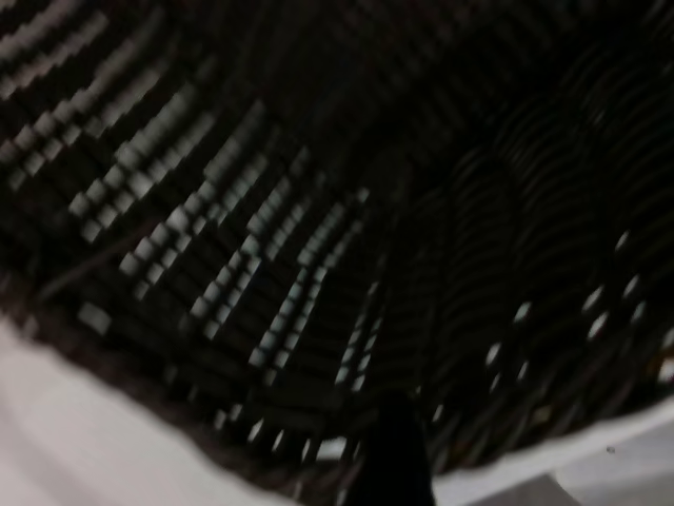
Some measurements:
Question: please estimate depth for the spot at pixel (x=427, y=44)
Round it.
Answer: 21 cm

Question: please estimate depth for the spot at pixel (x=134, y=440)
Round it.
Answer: 38 cm

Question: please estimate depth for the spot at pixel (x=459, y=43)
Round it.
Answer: 20 cm

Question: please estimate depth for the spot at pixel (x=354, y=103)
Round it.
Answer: 23 cm

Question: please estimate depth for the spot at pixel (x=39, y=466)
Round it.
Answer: 38 cm

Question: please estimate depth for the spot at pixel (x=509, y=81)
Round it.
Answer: 20 cm

